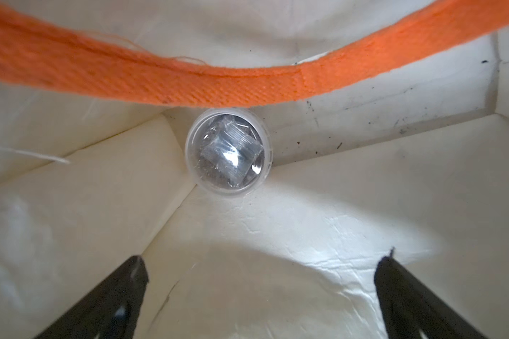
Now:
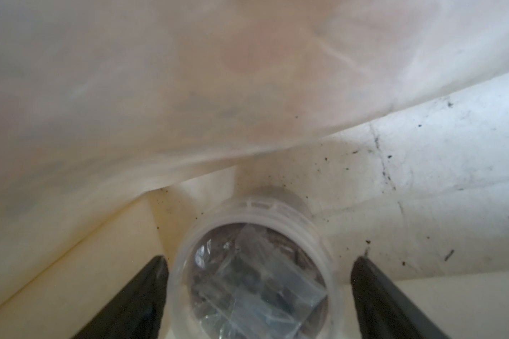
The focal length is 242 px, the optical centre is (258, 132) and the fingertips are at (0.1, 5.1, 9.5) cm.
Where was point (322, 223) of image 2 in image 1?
[273, 134]
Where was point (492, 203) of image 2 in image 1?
[361, 116]
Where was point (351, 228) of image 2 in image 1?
[289, 136]
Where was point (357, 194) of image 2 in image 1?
[292, 115]
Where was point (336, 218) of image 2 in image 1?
[281, 130]
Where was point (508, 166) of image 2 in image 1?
[369, 95]
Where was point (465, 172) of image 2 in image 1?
[349, 99]
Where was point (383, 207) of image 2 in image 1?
[307, 122]
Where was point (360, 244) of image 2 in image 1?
[294, 144]
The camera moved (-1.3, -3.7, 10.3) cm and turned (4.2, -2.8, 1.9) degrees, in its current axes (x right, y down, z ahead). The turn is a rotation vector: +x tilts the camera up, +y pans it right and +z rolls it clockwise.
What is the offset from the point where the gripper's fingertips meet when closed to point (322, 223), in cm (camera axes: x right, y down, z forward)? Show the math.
Same point in image 1: (273, 134)
Lens distortion: small, but non-square pixels can throw off triangulation
Depth ≈ 15.4 cm
Right of the camera ≈ 4.1 cm
Down from the camera ≈ 5.4 cm
Offset = (right, down, depth) - fingertips = (4.1, 5.4, 15.4) - (0.1, 5.1, 9.5) = (4.0, 0.3, 5.9) cm
If I closed now, would that point be between the fingertips? no
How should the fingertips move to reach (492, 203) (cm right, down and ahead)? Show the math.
Same point in image 1: (361, 116)
Lens distortion: small
With the camera's turn undone = (361, 116) rotated by (-4.2, 2.8, -1.9) degrees = (375, 130)
Parallax in x = 375 - 492 = -117 px
Pixels from centre = 375 - 258 = 117 px
Depth = (focal length * move right - pixels from centre * move ahead) / parallax = (242 * (-1.3) - 117 * 10.3) / (-117) = (-314.6 - 1205.1) / (-117) = -1519.7 / (-117) = 13.0 cm
Right of the camera ≈ 12.7 cm
Down from the camera ≈ 3.6 cm
Offset = (right, down, depth) - fingertips = (12.7, 3.6, 13.0) - (0.1, 5.1, 9.5) = (12.6, -1.5, 3.5) cm
If I closed now, would that point be between the fingertips? no
